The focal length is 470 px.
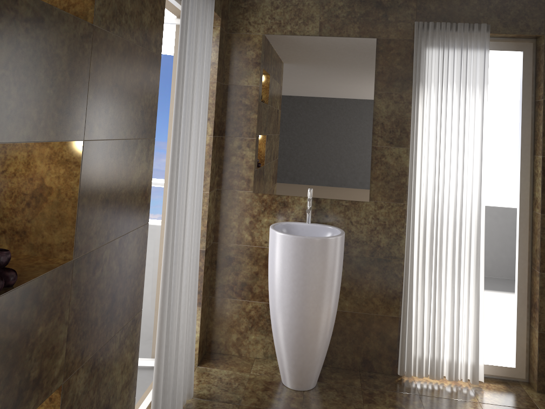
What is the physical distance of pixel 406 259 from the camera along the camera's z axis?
10.1 ft

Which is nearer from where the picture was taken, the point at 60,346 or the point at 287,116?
the point at 60,346

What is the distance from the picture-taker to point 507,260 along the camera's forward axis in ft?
18.3

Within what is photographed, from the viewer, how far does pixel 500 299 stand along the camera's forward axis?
4905 millimetres

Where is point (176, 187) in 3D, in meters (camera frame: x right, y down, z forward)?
(-0.44, -0.08, 2.19)

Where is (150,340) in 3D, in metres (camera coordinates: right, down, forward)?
(-0.76, 0.82, 3.16)

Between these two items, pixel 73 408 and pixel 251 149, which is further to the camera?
pixel 251 149

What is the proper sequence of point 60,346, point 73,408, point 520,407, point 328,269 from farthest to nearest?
point 520,407 → point 328,269 → point 73,408 → point 60,346

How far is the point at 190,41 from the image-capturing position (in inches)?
84.8

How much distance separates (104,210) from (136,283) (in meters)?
0.48

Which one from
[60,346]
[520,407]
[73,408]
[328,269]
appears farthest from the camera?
[520,407]

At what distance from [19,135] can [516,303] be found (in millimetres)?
3112

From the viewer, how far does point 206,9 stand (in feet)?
7.80

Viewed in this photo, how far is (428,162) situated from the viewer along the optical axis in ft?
9.90

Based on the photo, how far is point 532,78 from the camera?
117 inches

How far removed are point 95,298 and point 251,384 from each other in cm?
162

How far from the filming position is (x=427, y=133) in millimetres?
2958

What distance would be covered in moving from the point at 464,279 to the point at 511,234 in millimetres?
2869

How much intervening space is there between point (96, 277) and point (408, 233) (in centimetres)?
203

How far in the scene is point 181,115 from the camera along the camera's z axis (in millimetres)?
2137

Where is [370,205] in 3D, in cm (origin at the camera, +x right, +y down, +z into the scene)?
(64, 0, 311)

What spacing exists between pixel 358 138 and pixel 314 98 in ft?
1.28

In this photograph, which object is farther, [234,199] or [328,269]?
[234,199]
